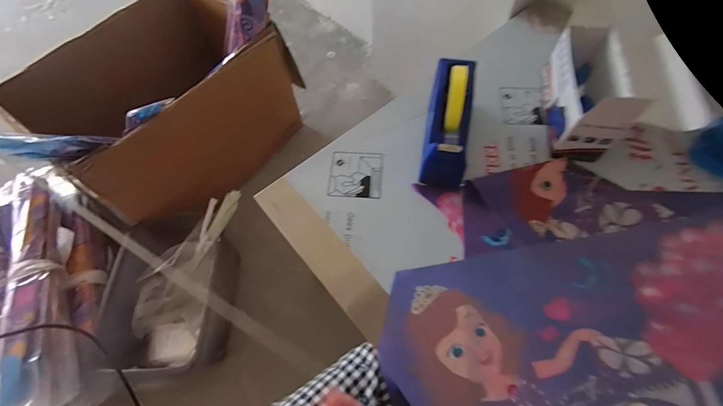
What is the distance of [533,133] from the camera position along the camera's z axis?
60.8 centimetres

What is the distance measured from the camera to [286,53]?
0.967m

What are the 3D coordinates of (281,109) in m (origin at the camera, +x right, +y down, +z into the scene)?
(-0.264, -0.308, 1.083)

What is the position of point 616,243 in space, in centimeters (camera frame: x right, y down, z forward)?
(38.9, 6.2, 50.3)

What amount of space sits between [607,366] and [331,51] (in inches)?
54.25

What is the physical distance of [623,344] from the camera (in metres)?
0.440

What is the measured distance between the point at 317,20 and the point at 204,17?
626 millimetres

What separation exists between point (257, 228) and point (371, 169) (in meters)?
0.553

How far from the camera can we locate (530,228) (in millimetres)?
520

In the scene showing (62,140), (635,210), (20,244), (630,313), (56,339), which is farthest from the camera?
(20,244)

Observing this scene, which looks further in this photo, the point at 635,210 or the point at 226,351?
the point at 226,351

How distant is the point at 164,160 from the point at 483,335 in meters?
0.819

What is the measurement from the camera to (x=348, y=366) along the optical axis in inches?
18.22

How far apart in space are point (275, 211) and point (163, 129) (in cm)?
42.9

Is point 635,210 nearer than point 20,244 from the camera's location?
Yes

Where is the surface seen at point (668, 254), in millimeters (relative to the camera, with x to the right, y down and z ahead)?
(459, 77, 493)

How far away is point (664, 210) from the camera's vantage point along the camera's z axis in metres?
0.527

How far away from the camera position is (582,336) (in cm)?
44.4

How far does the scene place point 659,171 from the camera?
1.831 feet

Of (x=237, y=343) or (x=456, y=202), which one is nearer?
(x=456, y=202)

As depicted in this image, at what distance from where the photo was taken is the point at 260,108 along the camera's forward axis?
101.2 centimetres

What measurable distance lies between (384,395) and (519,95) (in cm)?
58.5

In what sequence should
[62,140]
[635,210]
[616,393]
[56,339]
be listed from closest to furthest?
[616,393], [635,210], [62,140], [56,339]
